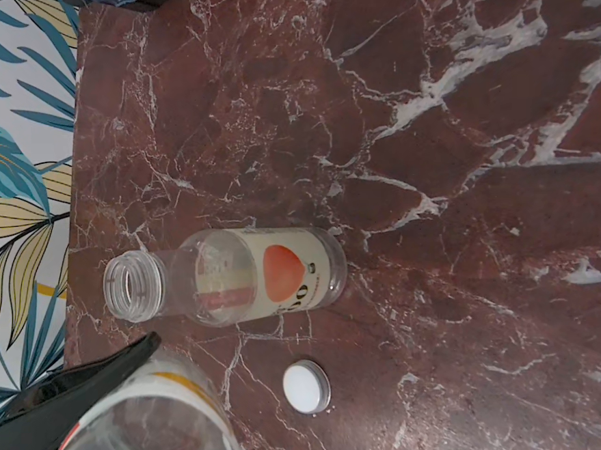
Now determine: the point at (146, 177) or the point at (446, 237), which is farther from the camera?
Answer:
The point at (146, 177).
Distance of the point at (461, 63) from the lens? (in m)
Answer:
0.358 m.
How far back from the lens is the point at (260, 50)? (in m)
Answer:
0.457 m.
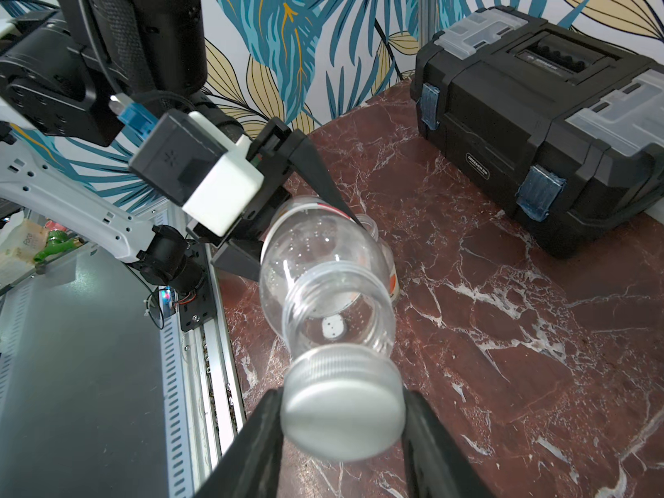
Now determine: the point at (467, 71) or the point at (147, 352), which is farther from the camera?
Answer:
The point at (147, 352).
Distance of the point at (318, 363) from the lens? (in m)
Answer:
0.089 m.
How far back from the lens is the point at (218, 436)? (in m)
Answer:
0.458 m.
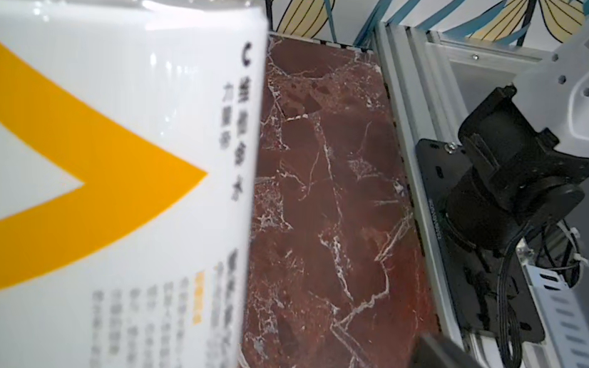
Now determine: the point at (559, 331) or the point at (33, 345), which is farther from the camera?
Answer:
The point at (559, 331).
Distance of the point at (64, 16) from the lens? (in m)
Answer:
0.063 m.
How far back from the lens is the point at (108, 83)? (in m)
Answer:
0.068 m.
